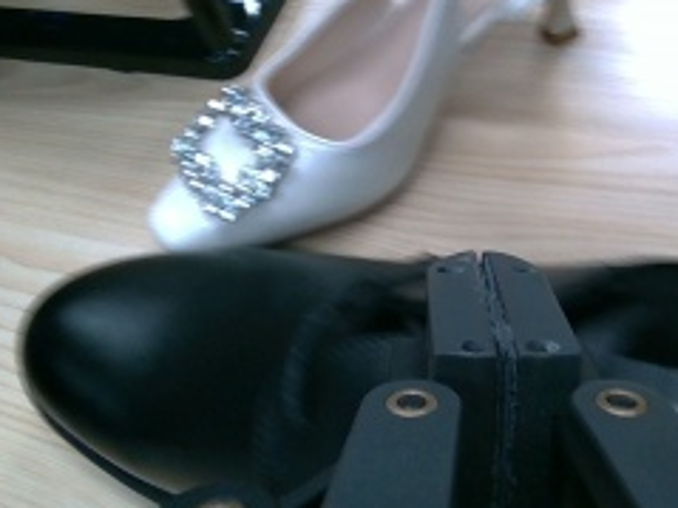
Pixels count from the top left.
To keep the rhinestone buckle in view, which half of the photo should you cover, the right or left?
Right.
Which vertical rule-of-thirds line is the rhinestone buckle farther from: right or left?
Right.
